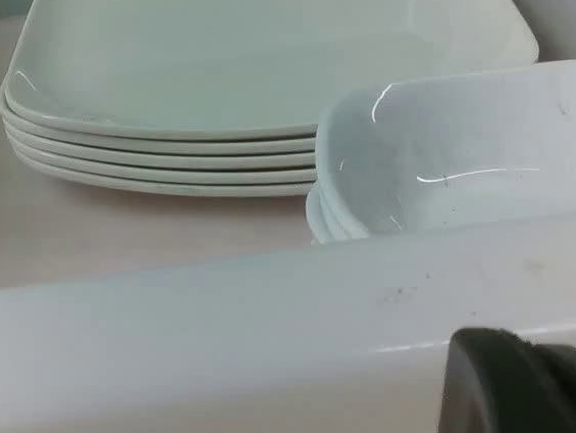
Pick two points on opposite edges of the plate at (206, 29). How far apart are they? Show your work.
True size ≈ 24.1 cm
Edges: (16, 51), (511, 1)
Size in the image = √((511 - 16)² + (51 - 1)²) = 498 px
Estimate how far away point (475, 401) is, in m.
0.096
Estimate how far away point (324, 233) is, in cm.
29.0
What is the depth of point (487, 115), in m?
0.313
